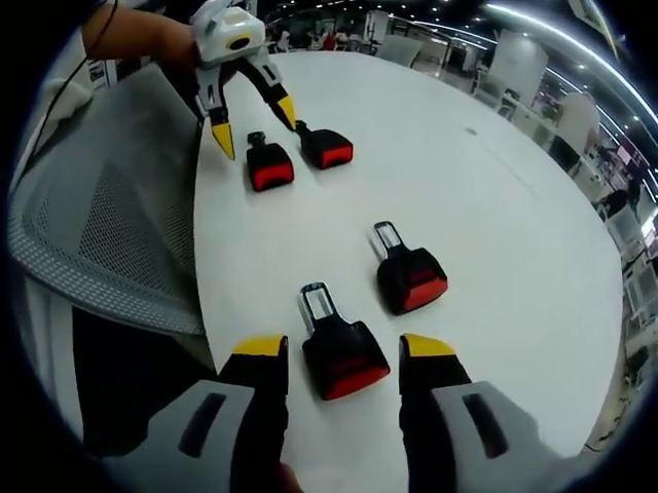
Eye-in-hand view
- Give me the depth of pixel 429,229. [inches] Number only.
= 9.4
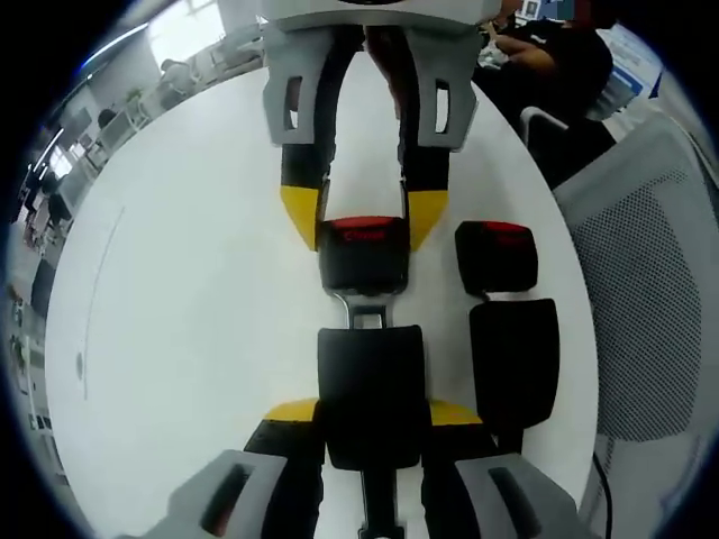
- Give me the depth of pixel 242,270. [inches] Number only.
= 5.8
